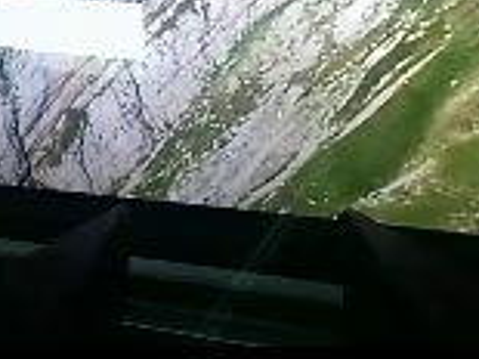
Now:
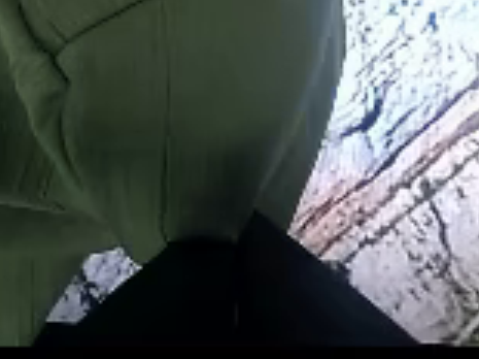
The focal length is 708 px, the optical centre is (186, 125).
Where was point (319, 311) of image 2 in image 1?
on the gripper
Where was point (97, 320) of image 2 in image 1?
on the gripper
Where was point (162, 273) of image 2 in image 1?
on the gripper
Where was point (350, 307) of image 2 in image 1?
on the gripper
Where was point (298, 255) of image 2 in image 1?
on the gripper
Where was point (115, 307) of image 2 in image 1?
on the gripper
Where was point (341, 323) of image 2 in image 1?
on the gripper
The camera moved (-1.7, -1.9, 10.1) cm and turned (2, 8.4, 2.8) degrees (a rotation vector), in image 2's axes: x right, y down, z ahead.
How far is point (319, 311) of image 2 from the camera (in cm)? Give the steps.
In image 1: it moves with the camera, so can't triangulate
Depth ≈ 10.9 cm
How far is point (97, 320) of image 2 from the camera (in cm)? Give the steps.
In image 1: it moves with the camera, so can't triangulate
Depth ≈ 10.6 cm
